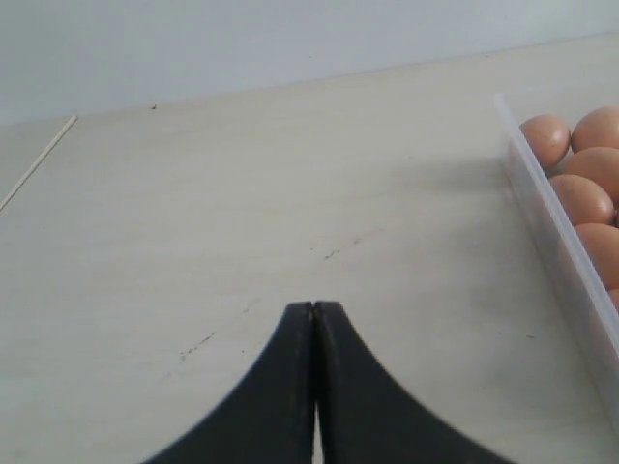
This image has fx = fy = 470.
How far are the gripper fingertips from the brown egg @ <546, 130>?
32.4 cm.
